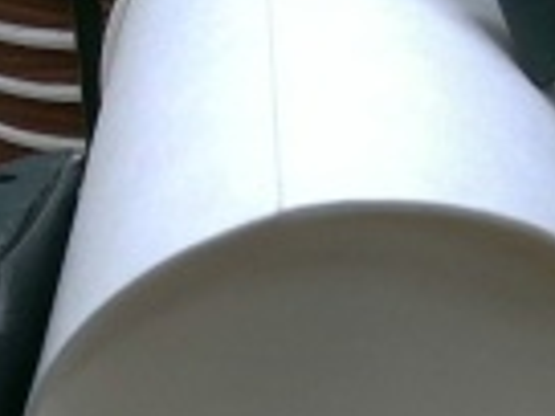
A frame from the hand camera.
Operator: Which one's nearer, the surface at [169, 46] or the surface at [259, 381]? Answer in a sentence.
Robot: Comparing the surface at [169, 46] and the surface at [259, 381], the smaller distance from the camera belongs to the surface at [259, 381].
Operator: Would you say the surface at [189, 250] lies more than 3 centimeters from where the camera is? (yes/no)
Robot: yes
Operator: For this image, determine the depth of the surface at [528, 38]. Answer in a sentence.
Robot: Measured from the camera, the surface at [528, 38] is 7.1 centimeters away.
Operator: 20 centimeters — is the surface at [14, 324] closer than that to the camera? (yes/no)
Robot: yes
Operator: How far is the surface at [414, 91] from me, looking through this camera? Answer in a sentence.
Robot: Seen from the camera, the surface at [414, 91] lies at a depth of 7.0 centimeters.
